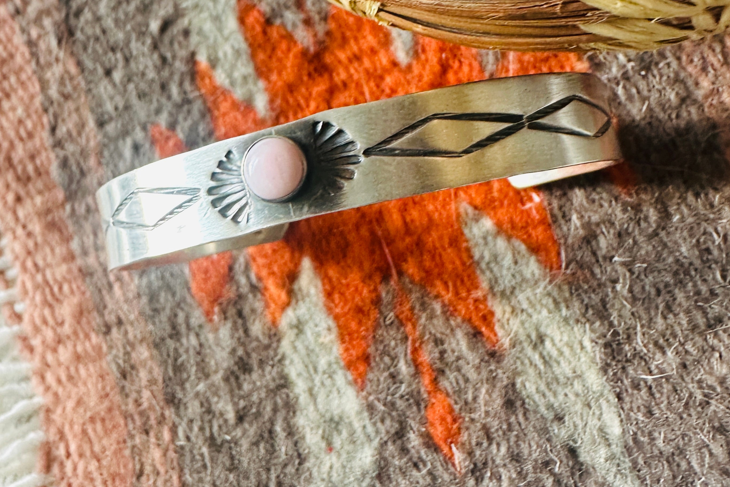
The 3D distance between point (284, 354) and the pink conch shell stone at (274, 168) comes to 47 mm.
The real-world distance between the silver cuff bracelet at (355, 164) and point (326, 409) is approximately 50 mm.
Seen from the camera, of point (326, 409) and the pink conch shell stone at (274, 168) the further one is point (326, 409).
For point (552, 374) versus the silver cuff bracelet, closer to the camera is the silver cuff bracelet.
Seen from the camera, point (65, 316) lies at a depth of 219 mm.
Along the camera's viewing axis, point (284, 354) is 211 mm out.
